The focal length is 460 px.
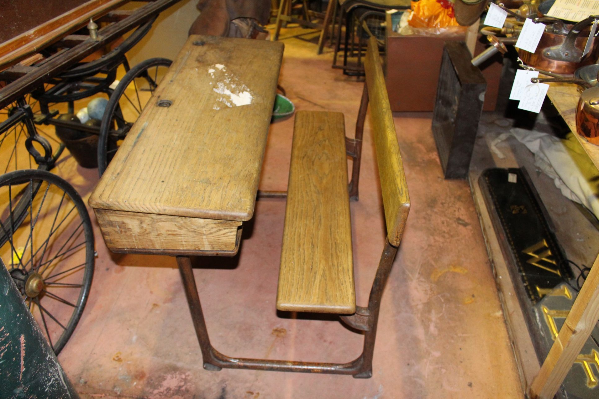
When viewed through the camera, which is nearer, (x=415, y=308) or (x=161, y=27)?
(x=415, y=308)

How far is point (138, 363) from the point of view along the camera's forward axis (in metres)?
1.89

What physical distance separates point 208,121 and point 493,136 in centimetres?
227

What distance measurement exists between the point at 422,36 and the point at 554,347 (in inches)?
91.9

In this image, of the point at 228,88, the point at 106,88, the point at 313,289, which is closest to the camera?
the point at 313,289

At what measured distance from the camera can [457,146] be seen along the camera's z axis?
8.85 ft

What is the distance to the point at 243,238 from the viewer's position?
2471mm

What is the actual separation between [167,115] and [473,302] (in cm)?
157

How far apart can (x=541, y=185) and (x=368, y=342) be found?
162cm

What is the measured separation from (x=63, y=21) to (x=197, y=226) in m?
1.62

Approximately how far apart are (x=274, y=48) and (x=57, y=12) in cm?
111

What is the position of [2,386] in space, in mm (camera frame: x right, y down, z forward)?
(-700, 441, 1081)

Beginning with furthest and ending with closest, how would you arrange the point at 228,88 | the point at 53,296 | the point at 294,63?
the point at 294,63
the point at 53,296
the point at 228,88

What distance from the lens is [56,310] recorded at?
83.7 inches

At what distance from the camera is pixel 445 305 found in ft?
6.92

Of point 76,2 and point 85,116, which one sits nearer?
point 76,2

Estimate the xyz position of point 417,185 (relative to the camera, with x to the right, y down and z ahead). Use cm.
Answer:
(73, -9, 282)

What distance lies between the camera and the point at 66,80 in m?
2.34

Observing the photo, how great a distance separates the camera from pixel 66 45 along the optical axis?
2.24 metres

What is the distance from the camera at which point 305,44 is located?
498 cm

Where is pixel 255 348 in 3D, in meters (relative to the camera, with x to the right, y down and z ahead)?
(-0.18, 0.63, 1.94)

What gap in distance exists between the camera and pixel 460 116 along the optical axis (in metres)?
2.57

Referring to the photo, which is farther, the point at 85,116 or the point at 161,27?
the point at 161,27
